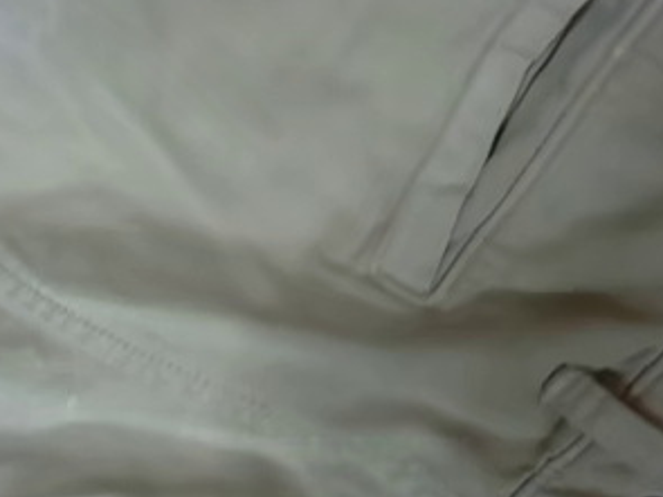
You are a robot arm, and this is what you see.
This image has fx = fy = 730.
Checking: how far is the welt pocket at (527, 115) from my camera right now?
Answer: ~190 millimetres
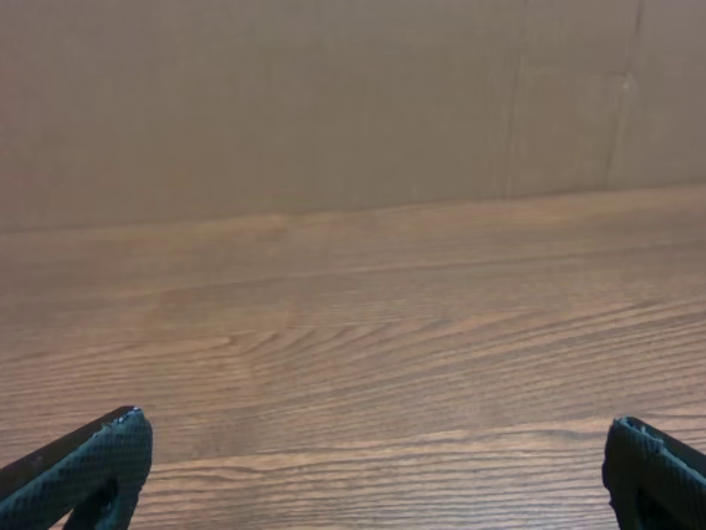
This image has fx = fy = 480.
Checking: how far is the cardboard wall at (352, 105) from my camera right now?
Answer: ~560 millimetres
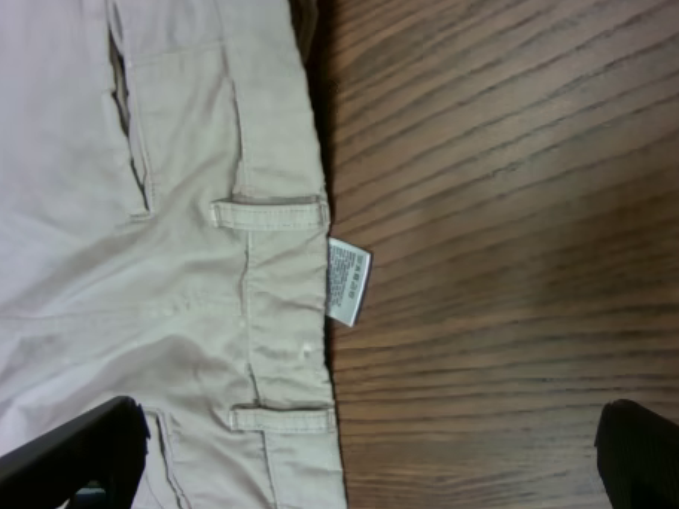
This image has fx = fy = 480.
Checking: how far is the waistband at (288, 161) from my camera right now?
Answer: ~215 millimetres
